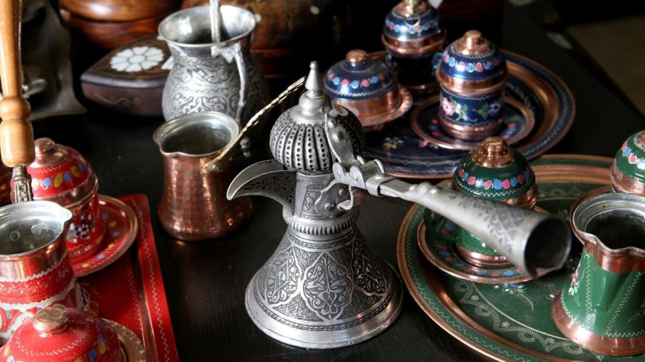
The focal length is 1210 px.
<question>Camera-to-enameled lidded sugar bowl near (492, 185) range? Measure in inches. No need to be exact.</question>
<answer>35 inches</answer>
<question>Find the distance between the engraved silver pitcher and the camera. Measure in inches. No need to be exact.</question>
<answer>40 inches</answer>
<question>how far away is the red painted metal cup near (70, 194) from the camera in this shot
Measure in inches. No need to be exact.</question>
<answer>37 inches</answer>
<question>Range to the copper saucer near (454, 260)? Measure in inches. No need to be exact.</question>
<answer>37 inches</answer>
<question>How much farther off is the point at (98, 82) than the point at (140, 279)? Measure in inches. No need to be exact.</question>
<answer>8 inches</answer>
